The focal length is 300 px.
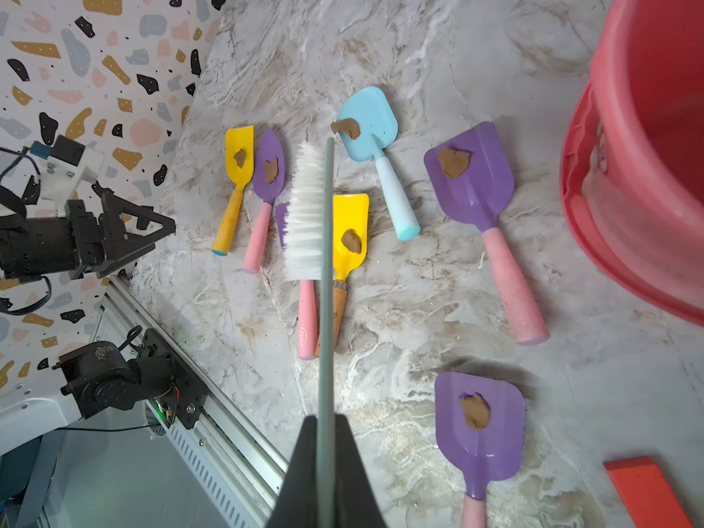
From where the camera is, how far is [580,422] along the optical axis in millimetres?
263

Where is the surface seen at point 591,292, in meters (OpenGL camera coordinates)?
(0.201, -0.023, -0.272)

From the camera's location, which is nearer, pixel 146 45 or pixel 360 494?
pixel 360 494

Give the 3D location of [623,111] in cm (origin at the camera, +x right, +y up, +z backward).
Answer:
(10.6, 5.6, -12.7)

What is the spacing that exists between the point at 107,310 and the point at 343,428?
0.77m

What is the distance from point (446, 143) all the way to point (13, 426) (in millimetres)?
578

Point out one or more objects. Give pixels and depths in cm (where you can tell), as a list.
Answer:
- brush (306, 210)
- bucket (664, 182): 12.0 cm

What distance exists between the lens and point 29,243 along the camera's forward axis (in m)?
0.26

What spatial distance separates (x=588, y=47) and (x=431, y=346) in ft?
1.00

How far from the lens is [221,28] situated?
0.57 m

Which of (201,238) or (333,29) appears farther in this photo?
(201,238)

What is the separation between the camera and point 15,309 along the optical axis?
1.718 feet

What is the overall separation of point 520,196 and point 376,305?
0.18 meters

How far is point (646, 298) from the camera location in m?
0.16

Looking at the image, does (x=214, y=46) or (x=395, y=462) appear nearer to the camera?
(x=395, y=462)

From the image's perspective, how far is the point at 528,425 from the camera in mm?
278

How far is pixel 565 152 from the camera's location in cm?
21.9

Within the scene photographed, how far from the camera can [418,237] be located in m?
0.34
